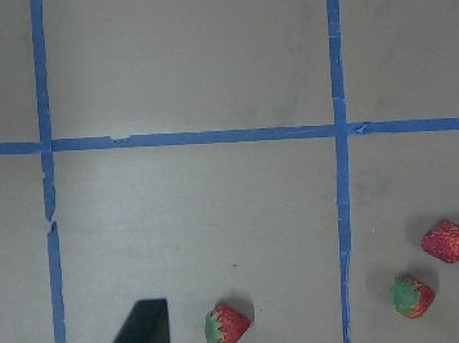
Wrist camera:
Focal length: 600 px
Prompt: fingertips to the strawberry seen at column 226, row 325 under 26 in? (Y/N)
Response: Y.

